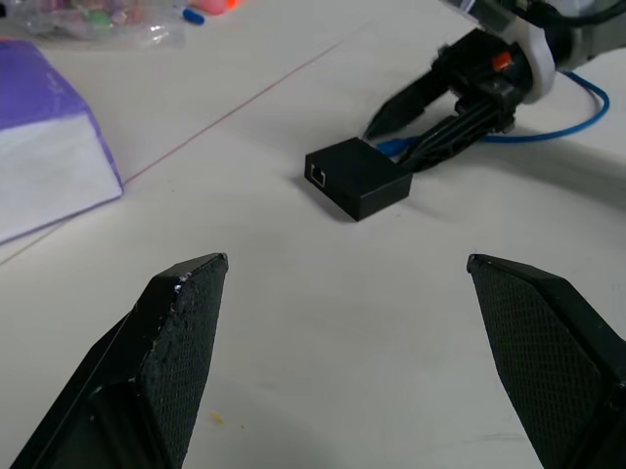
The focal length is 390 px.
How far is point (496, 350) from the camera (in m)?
0.090
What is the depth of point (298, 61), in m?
0.413
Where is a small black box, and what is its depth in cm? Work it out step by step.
Pixel: (350, 171)
Endpoints: (327, 149), (392, 204)
Size in pixels = sqrt((392 - 327)^2 + (204 - 149)^2) = 85 px
Physical size ≈ 5.7 cm
Depth = focal length * physical size / size in pixels = 390 * 5.7 / 85 = 26.2 cm
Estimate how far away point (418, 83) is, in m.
0.291
